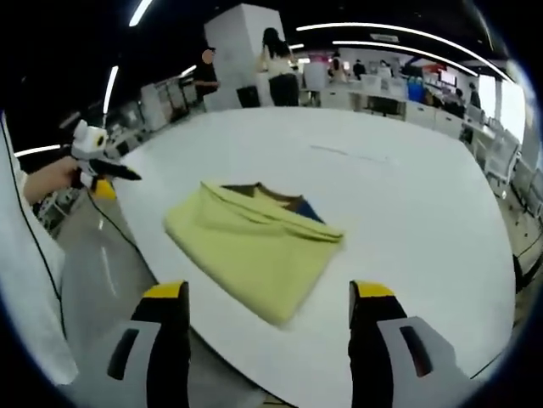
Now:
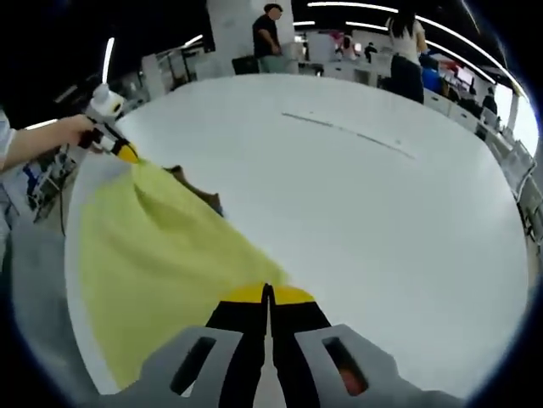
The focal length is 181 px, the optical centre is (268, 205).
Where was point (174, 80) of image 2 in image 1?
[173, 110]
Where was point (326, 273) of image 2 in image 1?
[363, 223]
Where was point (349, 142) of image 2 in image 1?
[359, 163]
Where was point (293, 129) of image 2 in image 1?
[323, 158]
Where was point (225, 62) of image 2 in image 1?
[228, 92]
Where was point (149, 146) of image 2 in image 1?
[209, 170]
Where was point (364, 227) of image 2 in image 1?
[375, 204]
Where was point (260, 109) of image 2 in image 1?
[292, 143]
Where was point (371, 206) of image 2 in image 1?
[376, 195]
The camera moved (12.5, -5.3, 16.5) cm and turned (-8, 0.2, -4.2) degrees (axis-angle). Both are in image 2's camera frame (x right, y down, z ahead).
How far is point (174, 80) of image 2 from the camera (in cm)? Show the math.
In image 1: (173, 110)
Lens distortion: too large to triangulate
Estimated depth ≈ 385.7 cm
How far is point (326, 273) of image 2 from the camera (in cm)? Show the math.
In image 1: (363, 223)
Lens distortion: too large to triangulate
Estimated depth ≈ 13.9 cm
